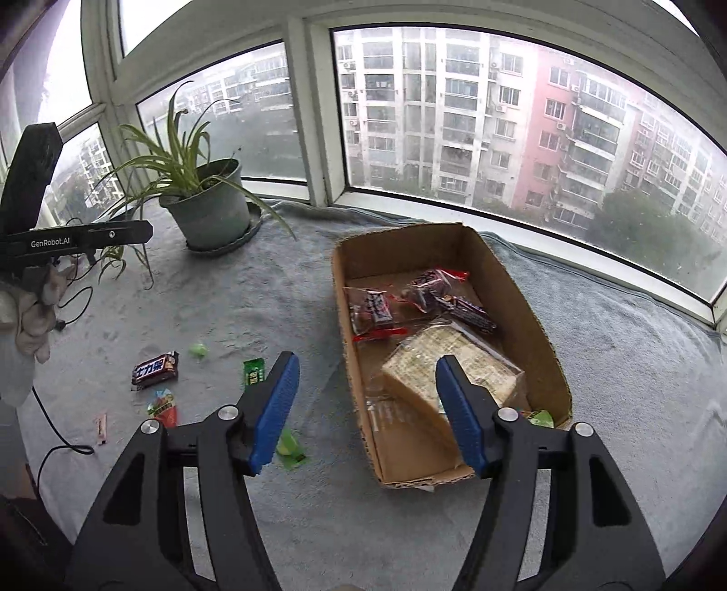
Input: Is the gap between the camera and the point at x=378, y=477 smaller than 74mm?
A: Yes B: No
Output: B
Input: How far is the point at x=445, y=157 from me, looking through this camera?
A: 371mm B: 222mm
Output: A
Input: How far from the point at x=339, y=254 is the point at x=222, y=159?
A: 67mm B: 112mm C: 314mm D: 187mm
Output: C
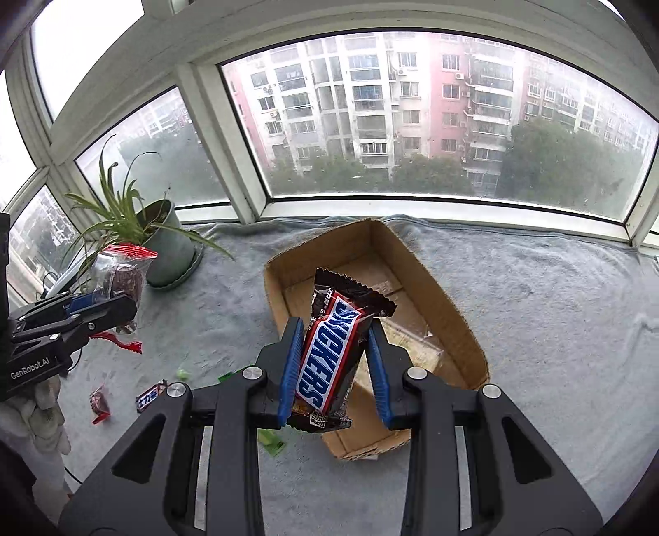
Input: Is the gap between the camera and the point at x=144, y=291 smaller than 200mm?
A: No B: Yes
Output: A
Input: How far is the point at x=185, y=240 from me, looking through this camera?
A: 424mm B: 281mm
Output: A
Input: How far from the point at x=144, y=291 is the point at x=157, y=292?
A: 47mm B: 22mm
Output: A
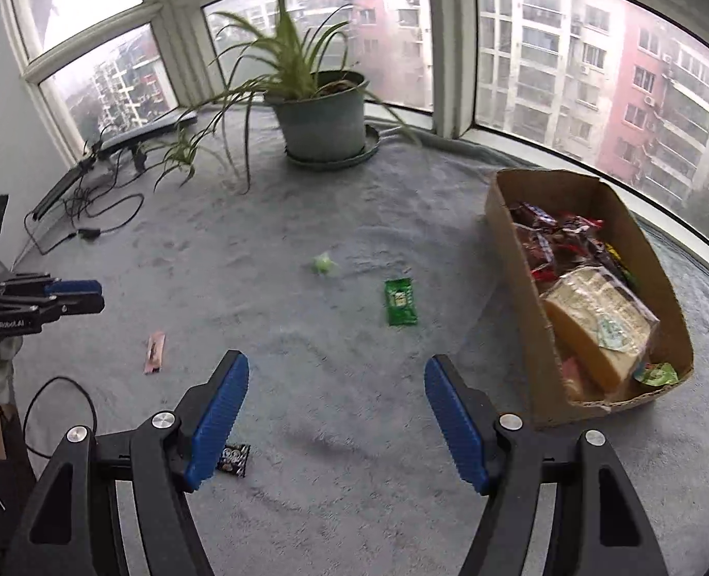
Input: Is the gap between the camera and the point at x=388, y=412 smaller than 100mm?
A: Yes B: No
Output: B
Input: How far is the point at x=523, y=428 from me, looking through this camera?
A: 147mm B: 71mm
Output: B
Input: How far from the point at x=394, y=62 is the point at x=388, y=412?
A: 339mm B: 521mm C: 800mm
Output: B
